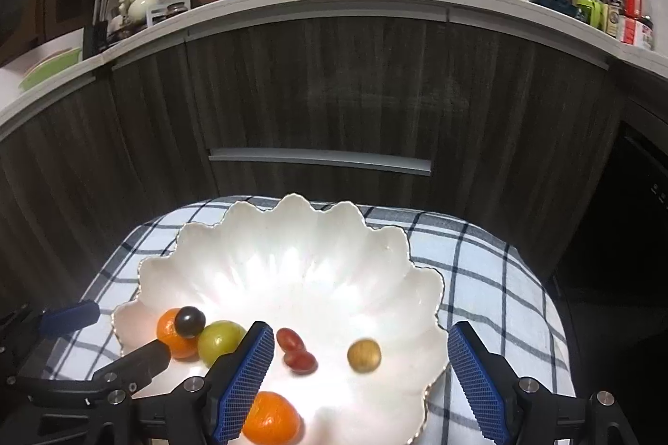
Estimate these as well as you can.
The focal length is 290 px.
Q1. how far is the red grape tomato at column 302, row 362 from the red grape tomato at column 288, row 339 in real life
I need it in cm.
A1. Approximately 2.3cm.

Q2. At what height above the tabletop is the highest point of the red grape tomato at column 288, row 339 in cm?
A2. Approximately 2.2cm.

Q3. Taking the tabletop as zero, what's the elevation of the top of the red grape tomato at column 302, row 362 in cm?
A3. Approximately 1.7cm.

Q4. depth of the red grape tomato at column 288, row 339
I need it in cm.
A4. Approximately 23.5cm.

